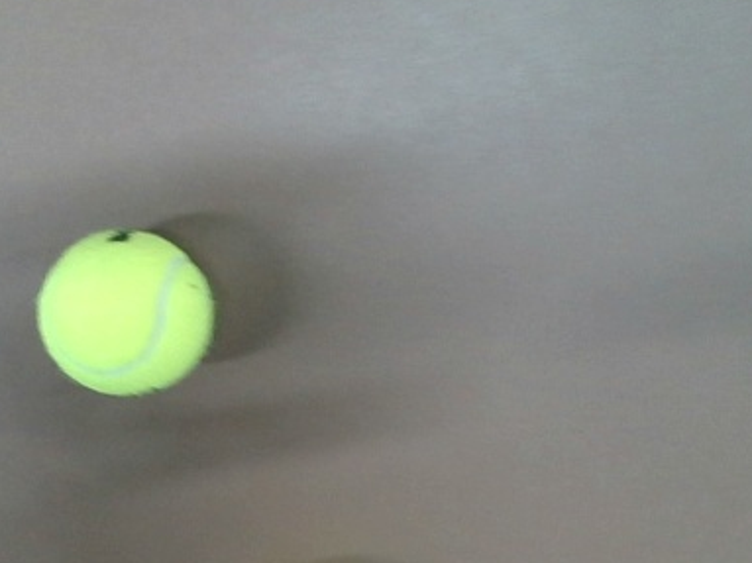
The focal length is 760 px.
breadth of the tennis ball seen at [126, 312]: 69 mm
